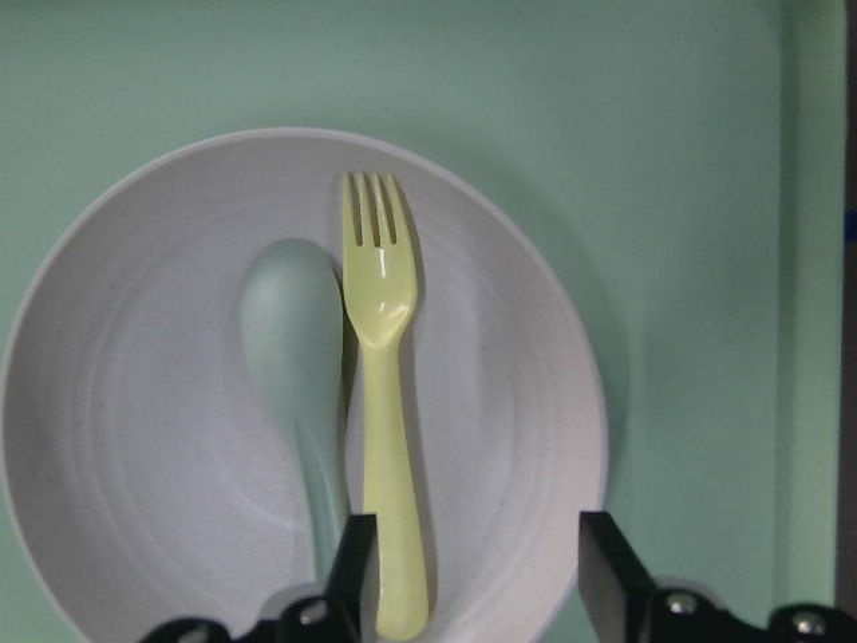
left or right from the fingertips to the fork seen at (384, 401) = Left
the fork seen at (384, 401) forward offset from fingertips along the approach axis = 0.056 meters
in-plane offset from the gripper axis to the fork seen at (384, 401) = Left: 0.028 meters, then up: 0.025 meters
